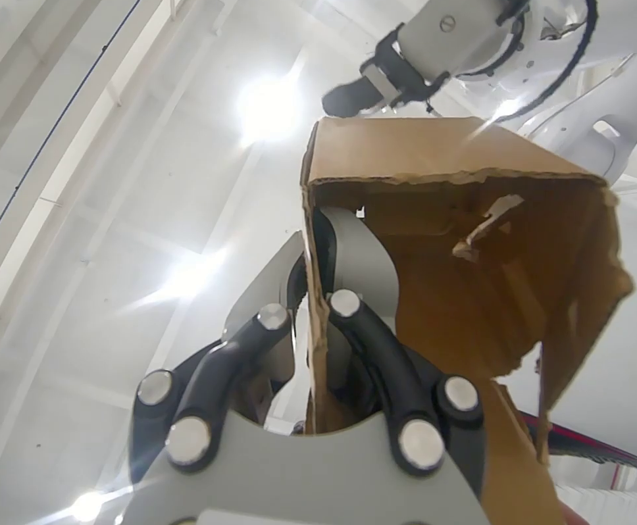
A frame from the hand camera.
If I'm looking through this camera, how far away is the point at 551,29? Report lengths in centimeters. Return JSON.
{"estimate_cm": 22.0}
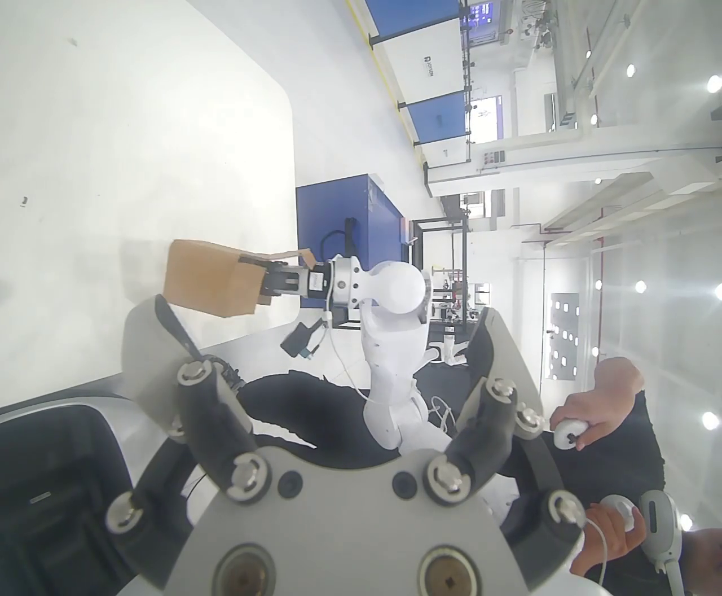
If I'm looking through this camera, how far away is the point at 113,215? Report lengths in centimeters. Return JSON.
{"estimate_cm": 33.9}
